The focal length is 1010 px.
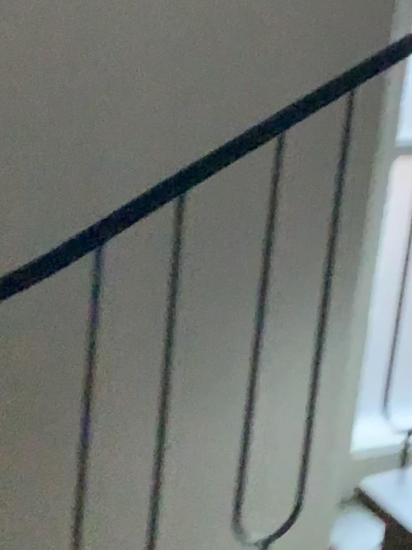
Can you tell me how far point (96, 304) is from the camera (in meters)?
1.99

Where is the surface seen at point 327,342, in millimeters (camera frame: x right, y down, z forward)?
(268, 146, 2256)

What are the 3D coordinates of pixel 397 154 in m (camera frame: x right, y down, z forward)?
(0.36, -0.22, 1.85)

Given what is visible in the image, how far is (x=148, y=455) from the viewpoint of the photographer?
7.12ft

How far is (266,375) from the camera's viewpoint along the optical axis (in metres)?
2.20

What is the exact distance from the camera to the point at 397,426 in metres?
2.66

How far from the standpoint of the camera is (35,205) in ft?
6.11

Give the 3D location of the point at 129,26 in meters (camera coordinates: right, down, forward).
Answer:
(-0.14, -0.45, 1.80)

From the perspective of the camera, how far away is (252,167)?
1.98m

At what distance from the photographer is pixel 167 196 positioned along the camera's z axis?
1.89 m

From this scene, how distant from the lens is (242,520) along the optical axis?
2339 millimetres

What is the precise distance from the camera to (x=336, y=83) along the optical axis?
1.70 metres
